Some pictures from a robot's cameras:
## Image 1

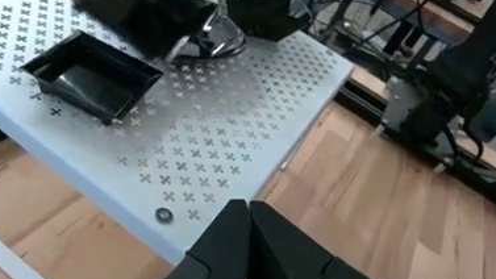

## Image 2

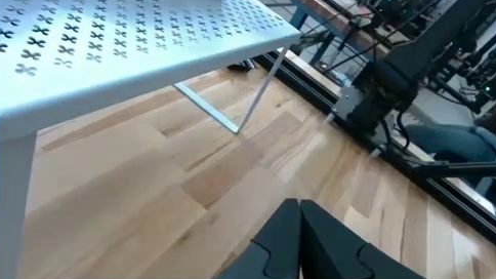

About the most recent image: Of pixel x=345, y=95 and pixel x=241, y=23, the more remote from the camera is pixel x=345, y=95.
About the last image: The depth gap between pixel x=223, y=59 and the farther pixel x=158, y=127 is 14.6 cm.
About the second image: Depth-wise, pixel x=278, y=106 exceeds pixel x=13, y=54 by 42.7 cm.
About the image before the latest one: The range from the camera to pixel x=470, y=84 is 61.2 cm.
